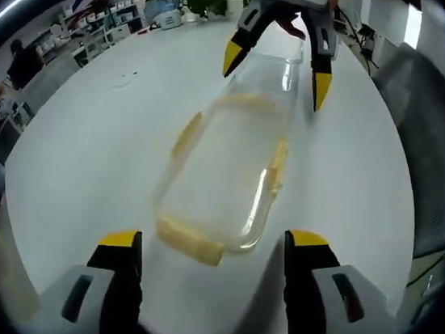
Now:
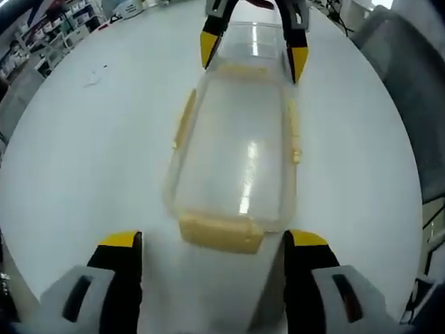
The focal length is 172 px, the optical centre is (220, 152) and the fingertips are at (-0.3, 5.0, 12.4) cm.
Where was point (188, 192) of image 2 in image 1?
[173, 202]
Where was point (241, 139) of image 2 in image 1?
[235, 166]
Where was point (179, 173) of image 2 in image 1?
[169, 184]
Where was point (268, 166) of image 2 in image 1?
[251, 193]
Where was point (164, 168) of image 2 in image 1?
[157, 178]
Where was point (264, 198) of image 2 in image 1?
[239, 220]
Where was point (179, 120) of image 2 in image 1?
[178, 136]
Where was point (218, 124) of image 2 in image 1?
[217, 147]
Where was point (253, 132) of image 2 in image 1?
[247, 161]
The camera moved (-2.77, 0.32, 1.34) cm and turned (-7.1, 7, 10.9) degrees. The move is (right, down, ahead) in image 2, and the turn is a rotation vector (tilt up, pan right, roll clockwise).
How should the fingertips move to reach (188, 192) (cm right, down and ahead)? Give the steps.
Same point in image 1: (173, 202)
Lens distortion: small
Without the rotation = (173, 202) rotated by (7.1, -7, -10.9) degrees = (160, 191)
Parallax in x = 160 - 188 = -28 px
Pixels from centre = 160 - 220 = -60 px
Depth = (focal length × move right - pixels from centre × move ahead) / parallax = (172 × (-2.77) - (-60) × 1.34) / (-28) = (-476.44 - (-80.4)) / (-28) = -396.04 / (-28) = 14.1 cm
Right of the camera = (x - centre x) × depth / focal length = (188 - 220) × 14.1 / 172 = -2.6 cm
Down from the camera = (y - centre y) × depth / focal length = (192 - 152) × 14.1 / 172 = 3.3 cm
Offset = (right, down, depth) - fingertips = (-2.6, 3.3, 14.1) - (-0.3, 5.0, 12.4) = (-2.3, -1.7, 1.7) cm
Between the fingers? no
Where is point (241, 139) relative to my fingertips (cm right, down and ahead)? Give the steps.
Same point in image 1: (235, 166)
Lens distortion: small
Without the rotation = (235, 166) rotated by (7.1, -7, -10.9) degrees = (214, 144)
Parallax in x = 214 - 241 = -27 px
Pixels from centre = 214 - 220 = -6 px
Depth = (focal length × move right - pixels from centre × move ahead) / parallax = (172 × (-2.77) - (-6) × 1.34) / (-27) = (-476.44 - (-8.04)) / (-27) = -468.4 / (-27) = 17.3 cm
Right of the camera = (x - centre x) × depth / focal length = (241 - 220) × 17.3 / 172 = 2.1 cm
Down from the camera = (y - centre y) × depth / focal length = (139 - 152) × 17.3 / 172 = -1.3 cm
Offset = (right, down, depth) - fingertips = (2.1, -1.3, 17.3) - (-0.3, 5.0, 12.4) = (2.4, -6.3, 4.9) cm
Between the fingers? no
